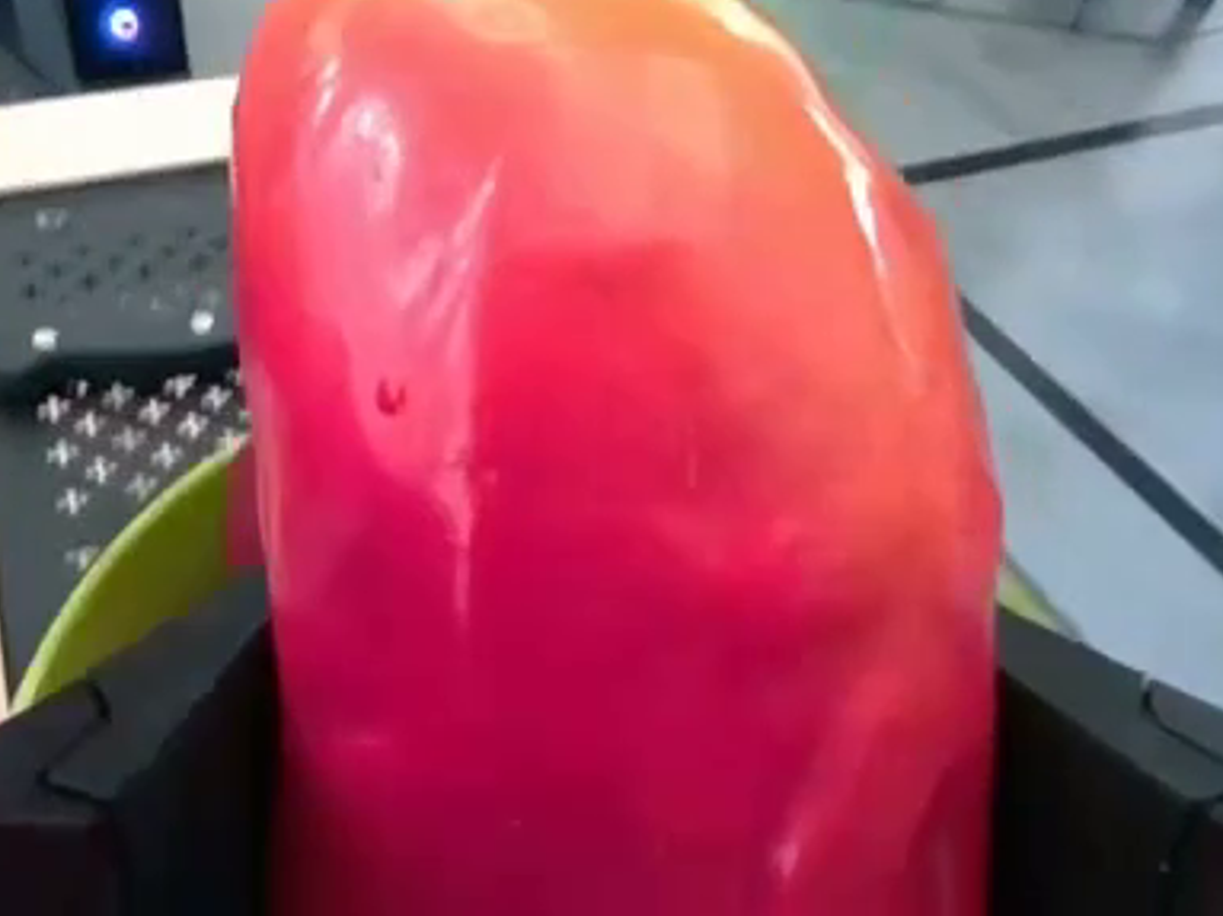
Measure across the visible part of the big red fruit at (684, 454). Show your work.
Real size ≈ 5.4 cm
Edge pixels: (257, 454), (988, 454)
Size in the image = 988 - 257 = 731 px
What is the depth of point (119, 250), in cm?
30.6
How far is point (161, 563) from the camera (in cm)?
15.8
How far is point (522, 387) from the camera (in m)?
0.07
